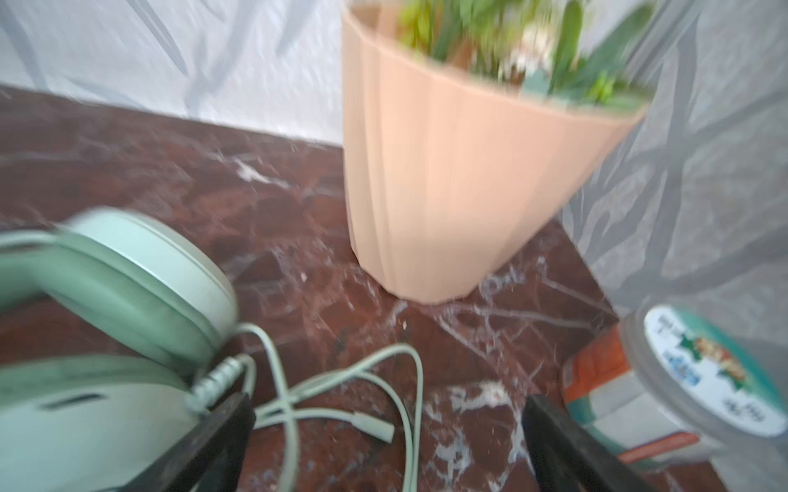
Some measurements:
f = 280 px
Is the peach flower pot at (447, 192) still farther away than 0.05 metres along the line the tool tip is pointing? Yes.
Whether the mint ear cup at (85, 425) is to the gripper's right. No.
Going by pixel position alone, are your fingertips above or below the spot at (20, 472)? Above.
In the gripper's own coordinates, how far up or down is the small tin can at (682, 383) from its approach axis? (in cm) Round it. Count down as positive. +5
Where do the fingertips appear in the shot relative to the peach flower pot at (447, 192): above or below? Below.
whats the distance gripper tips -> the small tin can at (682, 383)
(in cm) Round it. 19
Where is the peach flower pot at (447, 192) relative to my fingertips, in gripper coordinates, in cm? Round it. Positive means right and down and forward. [+4, -4, +10]
